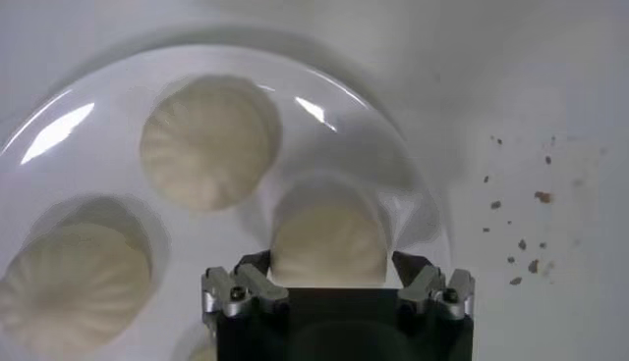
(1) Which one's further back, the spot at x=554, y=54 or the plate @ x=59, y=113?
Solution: the spot at x=554, y=54
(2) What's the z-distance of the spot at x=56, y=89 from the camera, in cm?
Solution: 22.1 cm
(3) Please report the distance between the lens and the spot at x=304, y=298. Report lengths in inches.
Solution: 6.1 in
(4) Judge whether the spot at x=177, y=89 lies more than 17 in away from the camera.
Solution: no
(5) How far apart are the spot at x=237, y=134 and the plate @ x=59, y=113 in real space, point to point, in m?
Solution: 0.115 m
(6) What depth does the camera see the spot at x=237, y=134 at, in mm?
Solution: 195 mm
